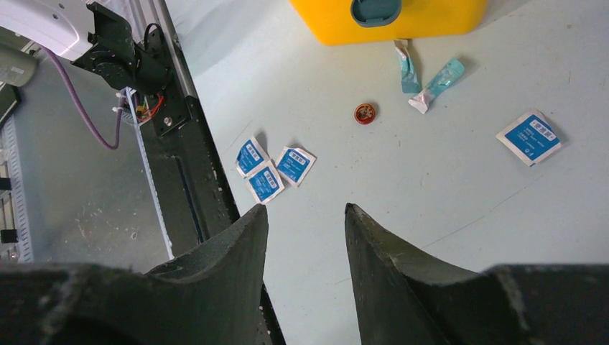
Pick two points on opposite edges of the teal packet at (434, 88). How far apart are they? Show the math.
True size ~ 6.9 cm
Edge pixels: (416, 107), (460, 62)
Size in pixels = sqrt((460 - 416)**2 + (107 - 62)**2) = 63 px
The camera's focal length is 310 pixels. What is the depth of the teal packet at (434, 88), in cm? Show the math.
Distance from the camera = focal length * true size / size in pixels = 310 * 6.9 / 63 = 34.0 cm
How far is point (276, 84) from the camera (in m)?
0.456
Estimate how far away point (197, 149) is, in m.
0.492
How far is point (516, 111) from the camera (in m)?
0.335
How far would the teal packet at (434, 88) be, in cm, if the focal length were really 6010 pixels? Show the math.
Distance from the camera = focal length * true size / size in pixels = 6010 * 6.9 / 63 = 658.2 cm
